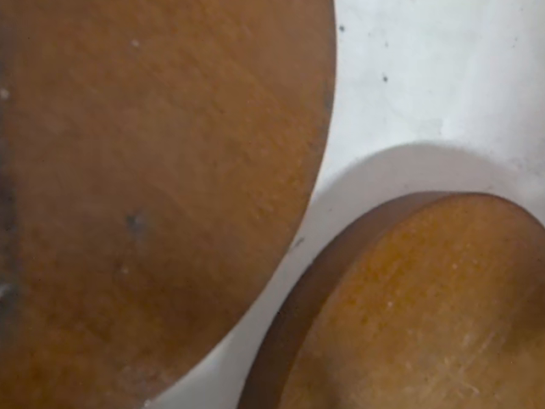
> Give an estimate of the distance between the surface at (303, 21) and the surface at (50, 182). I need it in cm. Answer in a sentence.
Measured in 3D, the distance from the surface at (303, 21) to the surface at (50, 182) is 4.7 centimetres.
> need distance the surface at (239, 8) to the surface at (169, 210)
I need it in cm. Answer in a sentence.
The Euclidean distance from the surface at (239, 8) to the surface at (169, 210) measures 3.1 centimetres.
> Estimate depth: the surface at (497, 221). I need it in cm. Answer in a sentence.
The photo places the surface at (497, 221) at a depth of 12.9 centimetres.
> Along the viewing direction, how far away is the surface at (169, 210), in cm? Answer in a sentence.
The depth of the surface at (169, 210) is 8.4 centimetres.
